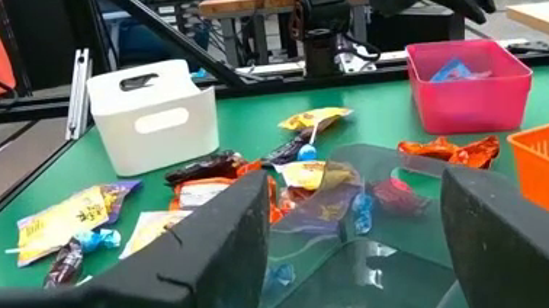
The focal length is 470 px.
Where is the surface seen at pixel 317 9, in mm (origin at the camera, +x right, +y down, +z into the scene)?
(63, -211, 678)

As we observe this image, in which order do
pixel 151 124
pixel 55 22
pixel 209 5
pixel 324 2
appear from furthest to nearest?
pixel 55 22
pixel 209 5
pixel 324 2
pixel 151 124

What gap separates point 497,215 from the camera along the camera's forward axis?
81 mm

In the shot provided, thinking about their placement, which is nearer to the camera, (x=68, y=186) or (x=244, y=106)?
(x=68, y=186)

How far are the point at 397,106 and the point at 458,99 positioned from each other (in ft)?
0.41

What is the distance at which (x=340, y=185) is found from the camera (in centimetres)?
36.1

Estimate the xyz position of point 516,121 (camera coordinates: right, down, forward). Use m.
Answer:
(0.276, -0.037, 0.520)

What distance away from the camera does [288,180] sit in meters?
0.44

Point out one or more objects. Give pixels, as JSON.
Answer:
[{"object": "dark clear tray", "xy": [358, 278]}]

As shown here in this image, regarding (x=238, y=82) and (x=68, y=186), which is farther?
(x=238, y=82)

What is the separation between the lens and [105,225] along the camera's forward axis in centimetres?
46.2

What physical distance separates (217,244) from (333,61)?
69.3cm

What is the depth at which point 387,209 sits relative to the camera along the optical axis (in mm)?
362

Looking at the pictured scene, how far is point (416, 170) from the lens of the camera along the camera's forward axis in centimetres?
33.1

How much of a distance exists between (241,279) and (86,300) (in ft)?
0.15

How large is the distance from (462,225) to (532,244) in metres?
0.02

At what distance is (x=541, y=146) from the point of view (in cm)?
38.7

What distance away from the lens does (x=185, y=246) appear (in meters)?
0.07
